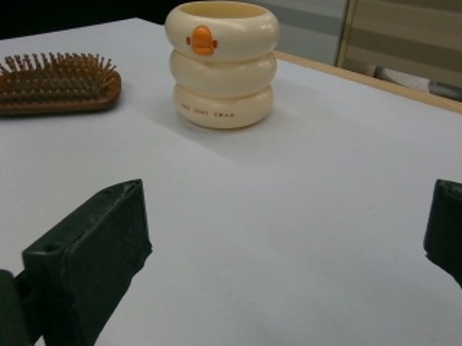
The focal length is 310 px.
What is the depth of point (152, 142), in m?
0.28
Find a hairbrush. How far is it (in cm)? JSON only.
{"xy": [42, 82], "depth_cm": 31.8}
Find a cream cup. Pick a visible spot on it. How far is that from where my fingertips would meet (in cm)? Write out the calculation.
Where the fingertips would meet: at (282, 191), depth ~ 11.2 cm
Cream cup: at (223, 32), depth ~ 24.6 cm
Forward = object depth - fingertip depth = 24.6 - 11.2 = 13.4 cm
Right of the fingertips ~ -3.6 cm
Down from the fingertips ~ -11.7 cm
Straight-line distance = sqrt(forward**2 + right**2 + down**2) = sqrt(13.4**2 + (-3.6)**2 + (-11.7)**2) = 18.1 cm
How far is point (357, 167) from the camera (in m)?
0.27
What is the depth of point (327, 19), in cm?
141.1
